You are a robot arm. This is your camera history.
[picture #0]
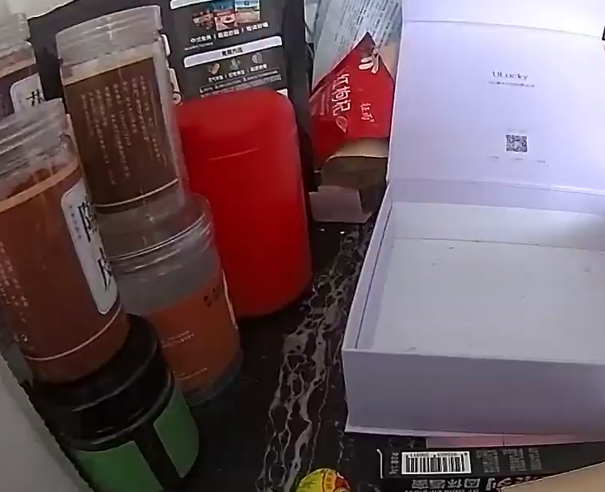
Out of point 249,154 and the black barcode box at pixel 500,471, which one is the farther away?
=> Point 249,154, it's more distant.
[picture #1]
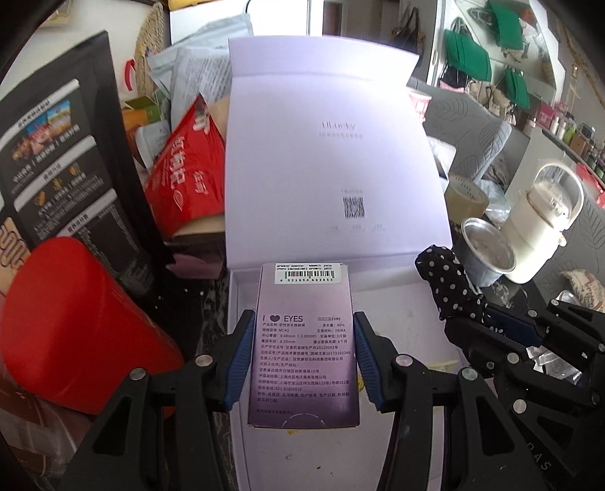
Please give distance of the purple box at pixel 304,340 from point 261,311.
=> It's about 0.027 metres.
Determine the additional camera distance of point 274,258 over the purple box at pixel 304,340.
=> It's 0.084 metres farther away.
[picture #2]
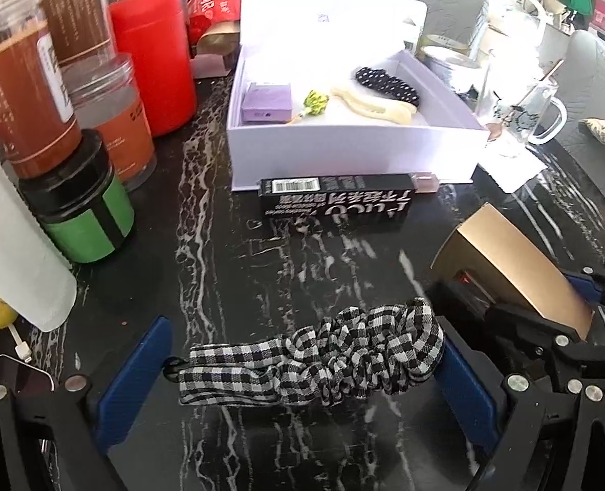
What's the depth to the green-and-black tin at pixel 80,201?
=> Looks like 0.163 metres.
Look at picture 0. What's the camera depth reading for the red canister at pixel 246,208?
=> I'd say 0.324 metres.
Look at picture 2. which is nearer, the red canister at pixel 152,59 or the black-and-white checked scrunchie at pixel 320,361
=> The black-and-white checked scrunchie, by the look of it.
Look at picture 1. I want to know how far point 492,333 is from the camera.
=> That's 0.082 metres.
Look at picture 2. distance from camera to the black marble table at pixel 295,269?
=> The depth is 0.209 metres.
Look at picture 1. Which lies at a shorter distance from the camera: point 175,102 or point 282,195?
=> Closer: point 282,195
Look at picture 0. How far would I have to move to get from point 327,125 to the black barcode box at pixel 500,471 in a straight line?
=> I'd say 0.364 metres.
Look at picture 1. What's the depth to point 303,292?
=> Maybe 0.121 metres.
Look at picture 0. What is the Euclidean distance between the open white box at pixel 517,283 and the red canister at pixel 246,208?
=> About 0.212 metres apart.
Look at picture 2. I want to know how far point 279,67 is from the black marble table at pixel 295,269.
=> approx 0.300 metres
